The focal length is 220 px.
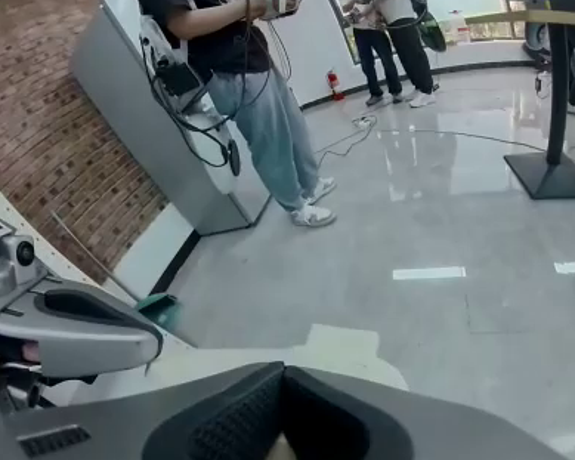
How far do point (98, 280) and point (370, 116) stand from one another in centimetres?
251.3

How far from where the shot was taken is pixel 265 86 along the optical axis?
29.51 inches

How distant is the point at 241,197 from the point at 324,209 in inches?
19.69

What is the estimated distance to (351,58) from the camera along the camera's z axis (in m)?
2.835

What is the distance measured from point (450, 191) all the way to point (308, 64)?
316.6 centimetres

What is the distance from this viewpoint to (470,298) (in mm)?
548

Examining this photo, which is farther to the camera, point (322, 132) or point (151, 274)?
point (322, 132)

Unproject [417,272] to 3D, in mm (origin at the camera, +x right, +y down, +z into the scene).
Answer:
(453, 141, 700)

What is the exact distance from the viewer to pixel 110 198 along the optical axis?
1.140 meters

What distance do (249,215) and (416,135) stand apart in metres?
1.276

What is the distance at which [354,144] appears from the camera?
66.18 inches

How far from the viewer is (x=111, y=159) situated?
1.157 m

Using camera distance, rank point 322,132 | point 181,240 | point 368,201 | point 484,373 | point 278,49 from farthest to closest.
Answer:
point 278,49, point 322,132, point 181,240, point 368,201, point 484,373

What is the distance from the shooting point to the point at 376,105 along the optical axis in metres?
2.246

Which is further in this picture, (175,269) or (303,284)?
(175,269)

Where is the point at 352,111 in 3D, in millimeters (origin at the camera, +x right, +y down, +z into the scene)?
(733, -1362, 2383)

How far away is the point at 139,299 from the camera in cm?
114.4
